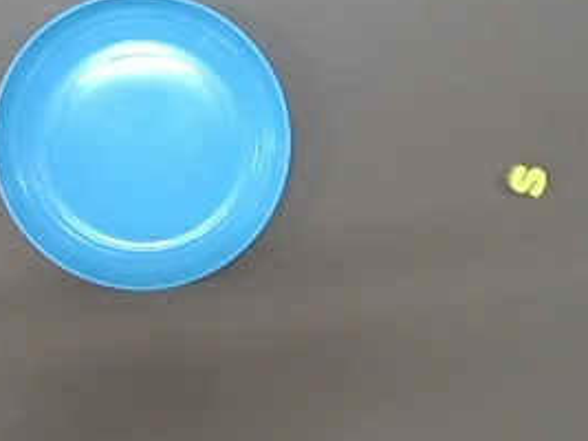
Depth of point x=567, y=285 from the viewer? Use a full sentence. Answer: Point x=567, y=285 has a depth from the camera of 63.4 centimeters.
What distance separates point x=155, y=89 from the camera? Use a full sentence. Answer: The camera is separated from point x=155, y=89 by 56.9 centimeters.
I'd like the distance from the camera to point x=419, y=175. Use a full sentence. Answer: The distance between the lens and point x=419, y=175 is 60.7 centimeters.
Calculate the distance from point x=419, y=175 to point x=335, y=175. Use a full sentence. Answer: The actual distance between point x=419, y=175 and point x=335, y=175 is close to 5.8 centimeters.
